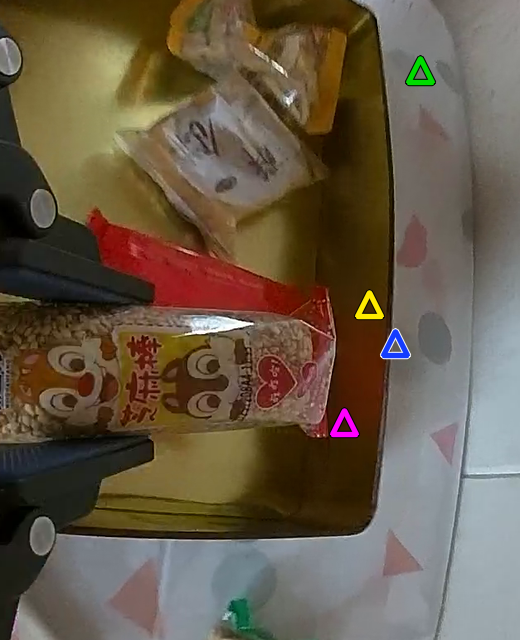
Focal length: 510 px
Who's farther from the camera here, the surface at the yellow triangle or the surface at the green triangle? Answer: surface at the green triangle
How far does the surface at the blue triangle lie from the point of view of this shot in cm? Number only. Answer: 26.8
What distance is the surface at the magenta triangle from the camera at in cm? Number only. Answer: 20.1
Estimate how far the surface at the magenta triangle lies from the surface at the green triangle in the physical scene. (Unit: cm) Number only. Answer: 29.1
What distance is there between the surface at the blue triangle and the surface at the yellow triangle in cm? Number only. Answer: 6.7
